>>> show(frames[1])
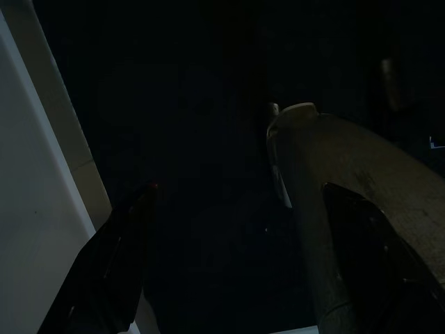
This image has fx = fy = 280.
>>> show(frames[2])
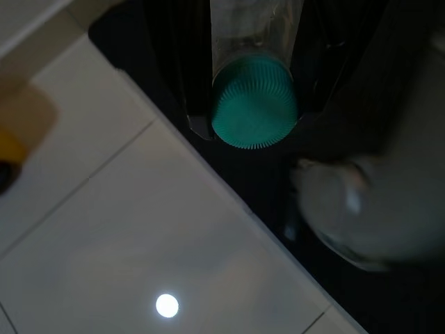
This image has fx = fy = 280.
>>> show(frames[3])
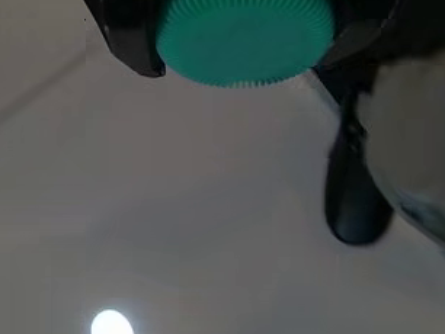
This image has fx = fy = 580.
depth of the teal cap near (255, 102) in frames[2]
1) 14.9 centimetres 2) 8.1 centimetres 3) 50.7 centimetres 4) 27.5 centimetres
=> 2
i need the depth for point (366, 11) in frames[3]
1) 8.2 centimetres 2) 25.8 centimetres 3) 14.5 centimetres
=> 1
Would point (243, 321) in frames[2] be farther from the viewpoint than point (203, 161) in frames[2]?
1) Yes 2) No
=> 2
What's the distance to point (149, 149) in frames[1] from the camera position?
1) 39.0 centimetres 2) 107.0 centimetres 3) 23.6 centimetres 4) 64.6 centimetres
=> 4
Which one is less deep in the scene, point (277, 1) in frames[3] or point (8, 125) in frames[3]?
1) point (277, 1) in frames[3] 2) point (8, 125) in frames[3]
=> 1
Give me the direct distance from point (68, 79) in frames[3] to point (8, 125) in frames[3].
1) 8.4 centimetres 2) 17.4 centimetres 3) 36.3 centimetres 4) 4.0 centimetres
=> 1
